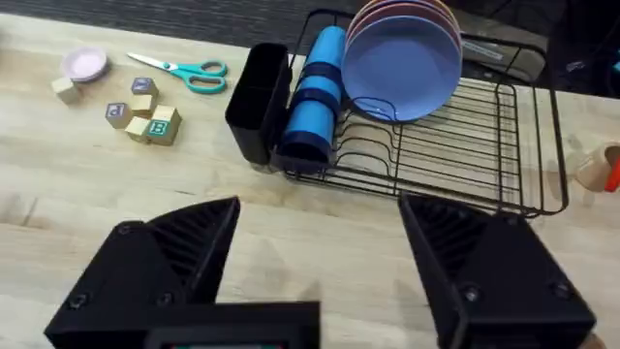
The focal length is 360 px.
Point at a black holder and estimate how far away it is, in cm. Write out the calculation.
Position in the image: (254, 102)
Edge pixels: (244, 156), (272, 43)
Apparent span = sqrt((272 - 244)**2 + (156 - 43)**2) = 116 px
Real span ~ 17.3 cm
Depth = focal length * real span / apparent span = 360 * 17.3 / 116 = 53.7 cm
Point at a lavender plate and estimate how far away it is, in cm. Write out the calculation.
Position in the image: (402, 63)
Edge pixels: (342, 68), (460, 68)
Apparent span = 460 - 342 = 118 px
Real span ~ 17.3 cm
Depth = focal length * real span / apparent span = 360 * 17.3 / 118 = 52.8 cm
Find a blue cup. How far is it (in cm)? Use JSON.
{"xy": [315, 92], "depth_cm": 52.6}
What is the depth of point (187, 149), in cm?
58.1
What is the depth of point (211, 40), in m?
1.934
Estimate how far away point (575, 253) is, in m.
0.515
